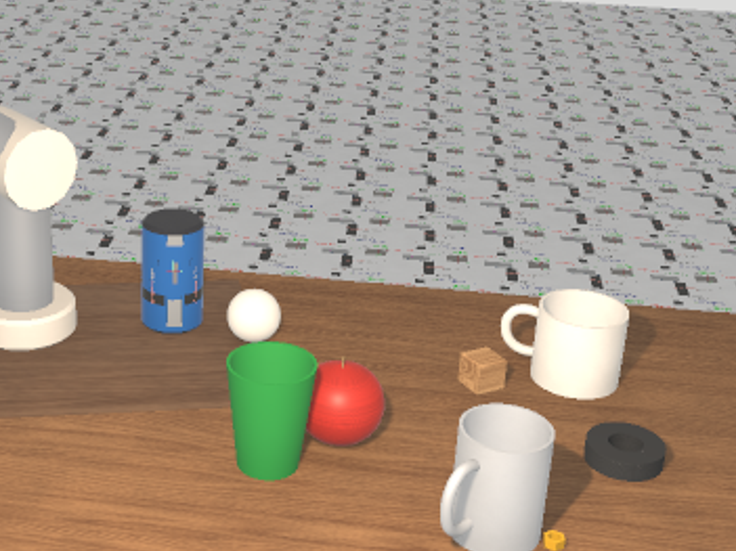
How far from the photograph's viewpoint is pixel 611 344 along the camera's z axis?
1.333 meters

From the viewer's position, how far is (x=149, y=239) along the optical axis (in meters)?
1.367

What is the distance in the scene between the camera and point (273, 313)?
1.385 m

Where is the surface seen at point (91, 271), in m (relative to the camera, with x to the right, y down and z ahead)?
(-0.324, -0.005, 1.540)

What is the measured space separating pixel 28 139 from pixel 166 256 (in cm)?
19.3

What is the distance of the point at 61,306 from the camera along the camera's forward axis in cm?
137.4

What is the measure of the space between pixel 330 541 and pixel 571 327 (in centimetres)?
35.9

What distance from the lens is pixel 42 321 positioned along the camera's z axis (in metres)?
1.347

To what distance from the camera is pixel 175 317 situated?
4.586 ft

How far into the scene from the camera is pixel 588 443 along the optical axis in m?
1.239

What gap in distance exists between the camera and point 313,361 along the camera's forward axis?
45.91 inches

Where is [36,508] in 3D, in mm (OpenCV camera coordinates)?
(-280, 197, 1111)

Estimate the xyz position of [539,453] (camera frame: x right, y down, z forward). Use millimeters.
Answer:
(135, 141, 1069)

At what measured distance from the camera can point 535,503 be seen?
109.2 centimetres

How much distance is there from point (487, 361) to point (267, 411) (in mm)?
289
